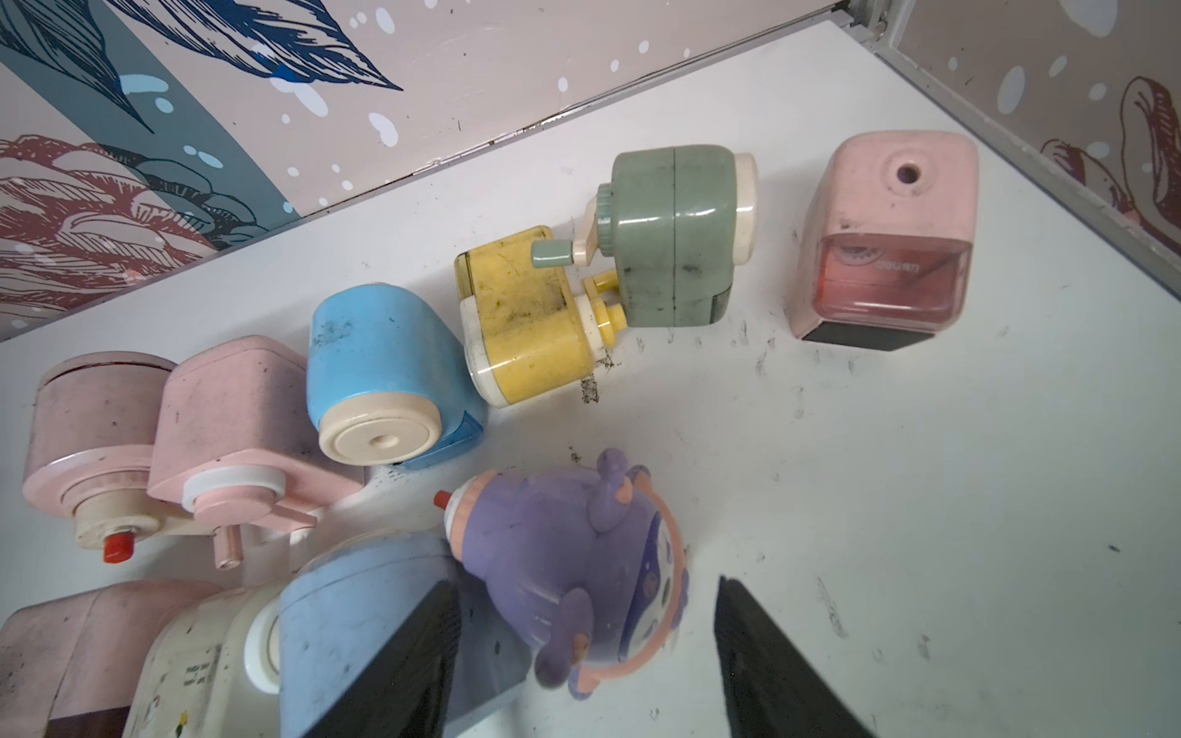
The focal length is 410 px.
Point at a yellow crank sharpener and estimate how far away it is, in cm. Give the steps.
Location: (539, 331)
Edge pixels: (512, 235), (564, 384)
Size in the image = sqrt((564 - 512)^2 + (384 - 235)^2) = 158 px
Physical size: about 8.6 cm
Distance from the camera = focal length * physical size / size in the image = 410 * 8.6 / 158 = 22.3 cm
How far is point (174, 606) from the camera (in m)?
0.190
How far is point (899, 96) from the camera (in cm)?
29.8
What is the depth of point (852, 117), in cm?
29.8
